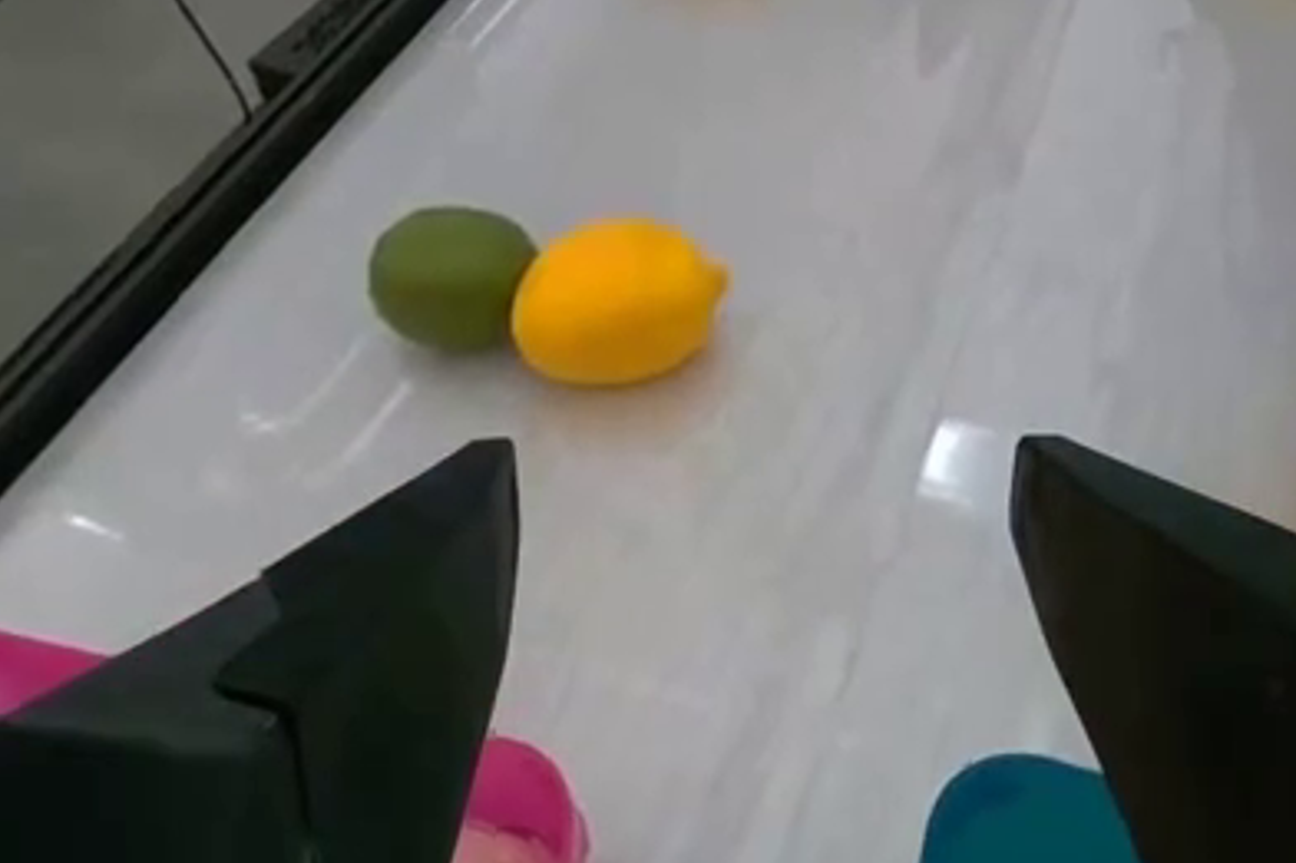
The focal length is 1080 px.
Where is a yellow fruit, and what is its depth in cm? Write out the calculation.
Location: (623, 289)
Endpoints: (514, 302), (715, 302)
Size in the image = 715 − 514 = 201 px
Real size ≈ 6.6 cm
Depth = focal length × real size / size in the image = 1080 × 6.6 / 201 = 35.5 cm
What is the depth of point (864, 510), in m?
0.320
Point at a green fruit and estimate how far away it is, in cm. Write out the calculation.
Location: (451, 256)
Endpoints: (375, 252), (510, 296)
Size in the image = √((510 − 375)² + (296 − 252)²) = 142 px
Real size ≈ 4.9 cm
Depth = focal length × real size / size in the image = 1080 × 4.9 / 142 = 37.3 cm
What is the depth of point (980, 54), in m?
0.452
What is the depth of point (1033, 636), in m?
0.287
